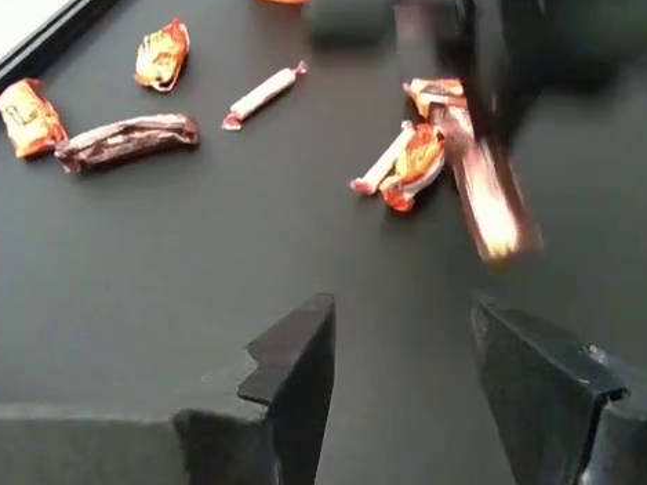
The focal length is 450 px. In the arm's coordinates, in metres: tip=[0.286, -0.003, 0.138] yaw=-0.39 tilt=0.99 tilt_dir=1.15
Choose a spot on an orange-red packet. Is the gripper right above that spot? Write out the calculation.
Orange-red packet: at (164, 49)
Spot straight below the gripper: (367, 451)
Offset right in the image ≈ -0.173 m
Offset up in the image ≈ 0.310 m
Image right, in the arm's axes = (cos(yaw), sin(yaw)) = (cos(-0.39), sin(-0.39)) = (0.925, -0.380)
Image up, in the arm's axes = (-sin(yaw), cos(yaw)) = (0.380, 0.925)
Move = offset right × image right + offset up × image up = -0.173 × (0.925, -0.380) + 0.310 × (0.380, 0.925) = (-0.042, 0.352) m
Target = tip + move = (0.286, -0.003) + (-0.042, 0.352) = (0.244, 0.349) m
Length of the move = √((-0.042)² + 0.352²) = 0.354 m
Lined up (within 0.02 m)? 0.354 ≥ 0.02, so no
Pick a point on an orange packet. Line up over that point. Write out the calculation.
Orange packet: at (35, 131)
Spot straight below the gripper: (367, 451)
Offset right in the image ≈ -0.248 m
Offset up in the image ≈ 0.214 m
Image right, in the arm's axes = (cos(yaw), sin(yaw)) = (cos(-0.39), sin(-0.39)) = (0.925, -0.380)
Image up, in the arm's axes = (-sin(yaw), cos(yaw)) = (0.380, 0.925)
Move = offset right × image right + offset up × image up = -0.248 × (0.925, -0.380) + 0.214 × (0.380, 0.925) = (-0.148, 0.292) m
Target = tip + move = (0.286, -0.003) + (-0.148, 0.292) = (0.138, 0.289) m
Length of the move = √((-0.148)² + 0.292²) = 0.327 m
Lined up before moving (within 0.02 m)? 0.327 ≥ 0.02, so no
